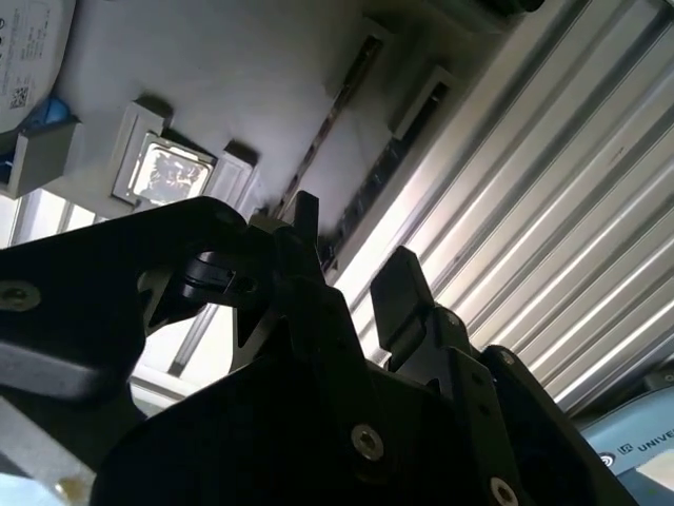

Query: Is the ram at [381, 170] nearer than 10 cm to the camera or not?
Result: Nope.
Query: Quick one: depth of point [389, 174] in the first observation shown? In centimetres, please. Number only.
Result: 19.9
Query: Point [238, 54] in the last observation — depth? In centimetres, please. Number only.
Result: 19.3
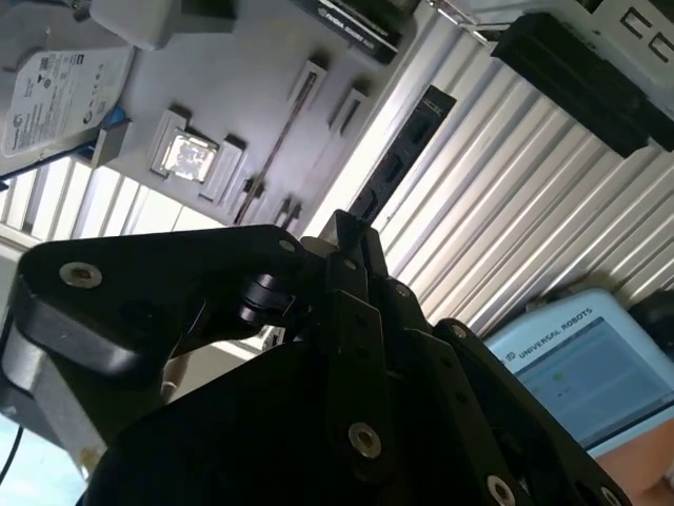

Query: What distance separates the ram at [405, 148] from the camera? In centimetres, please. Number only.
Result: 14.2
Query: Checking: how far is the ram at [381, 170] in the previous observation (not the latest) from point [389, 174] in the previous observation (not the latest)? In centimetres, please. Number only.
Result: 0.9
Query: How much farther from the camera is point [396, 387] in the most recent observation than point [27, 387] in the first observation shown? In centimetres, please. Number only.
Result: 2.7
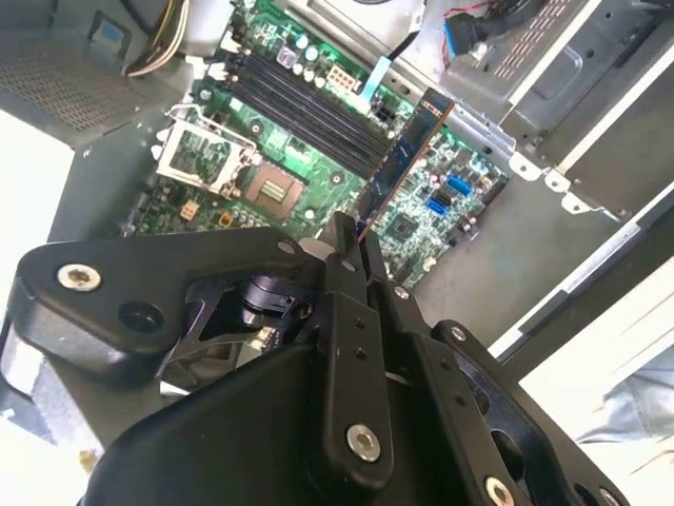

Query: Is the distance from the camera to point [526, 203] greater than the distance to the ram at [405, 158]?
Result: Yep.
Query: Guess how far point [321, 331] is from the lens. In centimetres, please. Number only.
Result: 8.9
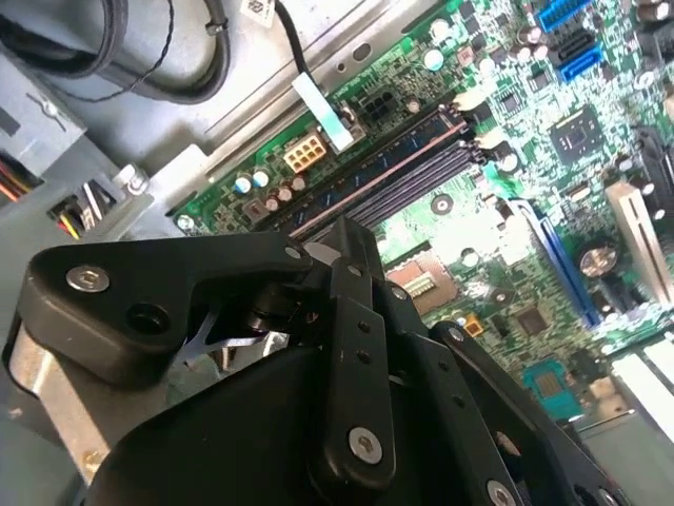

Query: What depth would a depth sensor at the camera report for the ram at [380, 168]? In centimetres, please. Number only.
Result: 18.1
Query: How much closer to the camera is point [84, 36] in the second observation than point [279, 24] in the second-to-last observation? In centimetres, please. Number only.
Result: 5.6
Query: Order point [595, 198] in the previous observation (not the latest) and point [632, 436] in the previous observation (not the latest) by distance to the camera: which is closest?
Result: point [595, 198] in the previous observation (not the latest)
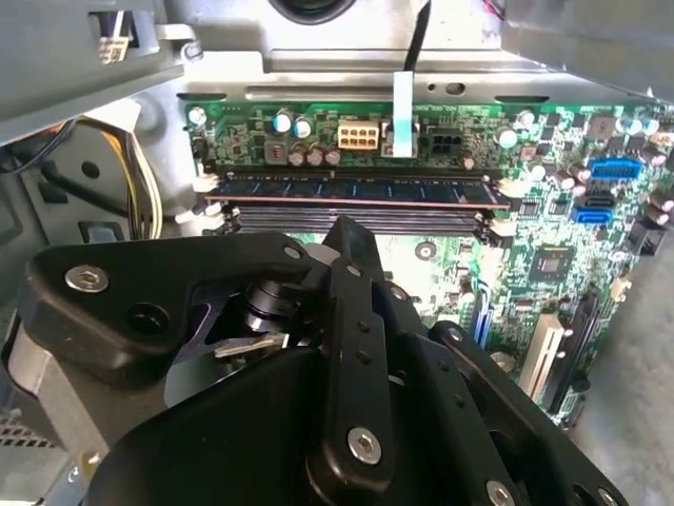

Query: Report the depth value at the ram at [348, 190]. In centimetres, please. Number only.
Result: 19.1
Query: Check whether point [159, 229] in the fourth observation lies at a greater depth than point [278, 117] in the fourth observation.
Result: Yep.
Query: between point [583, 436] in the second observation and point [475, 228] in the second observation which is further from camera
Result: point [583, 436] in the second observation
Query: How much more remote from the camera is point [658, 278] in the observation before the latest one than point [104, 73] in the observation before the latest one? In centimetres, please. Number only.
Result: 4.9
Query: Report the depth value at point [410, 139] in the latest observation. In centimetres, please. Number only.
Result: 18.2
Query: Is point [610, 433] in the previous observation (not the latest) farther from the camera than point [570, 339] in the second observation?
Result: Nope.
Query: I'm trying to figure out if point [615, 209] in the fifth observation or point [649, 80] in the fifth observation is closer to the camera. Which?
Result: point [649, 80] in the fifth observation
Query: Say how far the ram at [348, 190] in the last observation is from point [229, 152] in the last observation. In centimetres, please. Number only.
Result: 6.7
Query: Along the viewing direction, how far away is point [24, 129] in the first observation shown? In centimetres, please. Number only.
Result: 18.8
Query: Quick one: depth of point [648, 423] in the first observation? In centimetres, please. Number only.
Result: 27.9
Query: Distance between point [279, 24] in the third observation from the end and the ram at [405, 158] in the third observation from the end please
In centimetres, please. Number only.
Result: 20.0
